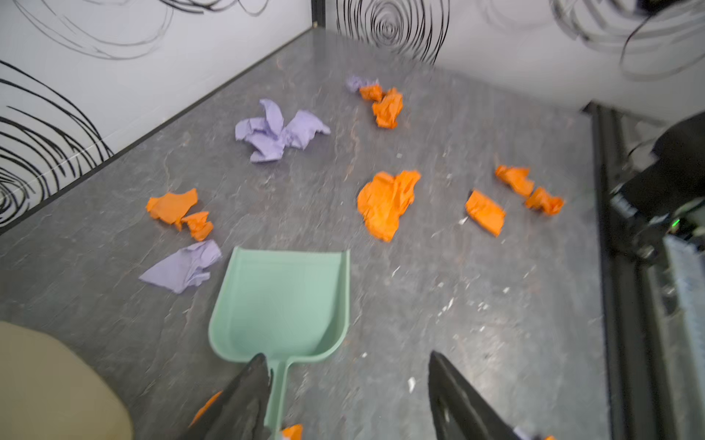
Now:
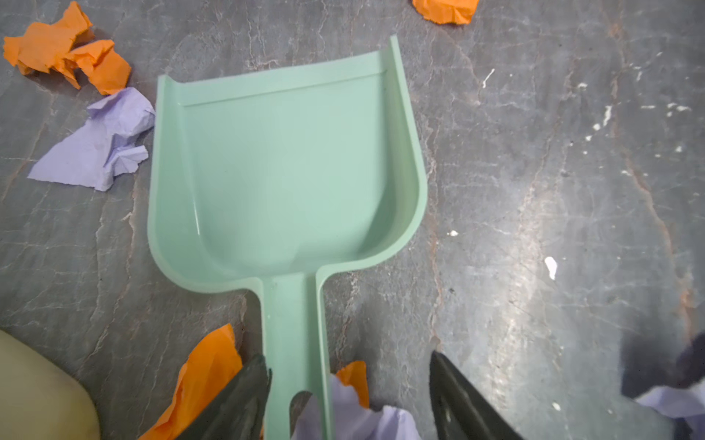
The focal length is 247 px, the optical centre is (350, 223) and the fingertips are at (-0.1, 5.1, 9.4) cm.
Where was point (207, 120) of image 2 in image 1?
[252, 270]
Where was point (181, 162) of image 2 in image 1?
[228, 287]
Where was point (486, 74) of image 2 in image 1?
[395, 269]
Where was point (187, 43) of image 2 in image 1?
[246, 218]
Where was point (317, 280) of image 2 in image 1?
[286, 364]
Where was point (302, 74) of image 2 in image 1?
[303, 257]
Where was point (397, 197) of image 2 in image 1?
[337, 329]
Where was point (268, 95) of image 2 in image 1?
[285, 264]
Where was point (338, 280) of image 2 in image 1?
[297, 372]
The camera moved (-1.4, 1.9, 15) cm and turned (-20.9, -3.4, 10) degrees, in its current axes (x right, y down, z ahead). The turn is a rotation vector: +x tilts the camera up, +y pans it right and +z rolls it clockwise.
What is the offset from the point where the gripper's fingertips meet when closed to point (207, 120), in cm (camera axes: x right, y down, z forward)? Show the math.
Same point in image 1: (252, 270)
Lens distortion: small, but non-square pixels can throw off triangulation
Depth by eye ≈ 16.0 cm
Right of the camera ≈ -9.3 cm
Down from the camera ≈ -6.3 cm
From the fingertips = (right, down, depth) − fingertips = (-9.3, -6.3, 16.0) − (-0.1, 5.1, 9.4) = (-9.2, -11.4, 6.6) cm
Between the fingers? no
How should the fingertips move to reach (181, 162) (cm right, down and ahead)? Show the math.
Same point in image 1: (228, 287)
Lens distortion: small
Corrected for the turn = (228, 287) rotated by (20.9, 3.4, -10) degrees = (255, 213)
Disparity in x = 255 − 181 = 74 px
Pixels from centre = 255 − 350 = -95 px
Depth = (focal length × move right − pixels from centre × move ahead) / disparity = (247 × (-1.4) − (-95) × 15) / 74 = (-345.8 − (-1425)) / 74 = 1079.2 / 74 = 14.6 cm
Right of the camera ≈ -10.0 cm
Down from the camera ≈ -3.3 cm
From the fingertips = (right, down, depth) − fingertips = (-10.0, -3.3, 14.6) − (-0.1, 5.1, 9.4) = (-9.9, -8.4, 5.2) cm
Between the fingers? no
